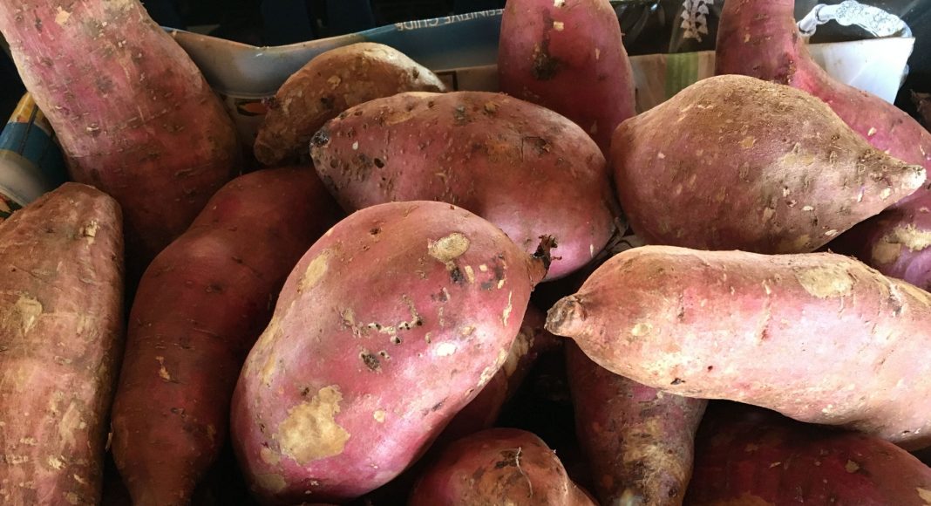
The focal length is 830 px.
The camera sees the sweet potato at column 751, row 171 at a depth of 382 mm.
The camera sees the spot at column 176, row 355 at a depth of 407 mm.
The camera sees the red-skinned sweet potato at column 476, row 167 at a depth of 413 mm.
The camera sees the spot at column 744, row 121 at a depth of 386 mm.
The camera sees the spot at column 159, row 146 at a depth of 492 mm.
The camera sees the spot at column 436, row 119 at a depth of 430 mm.
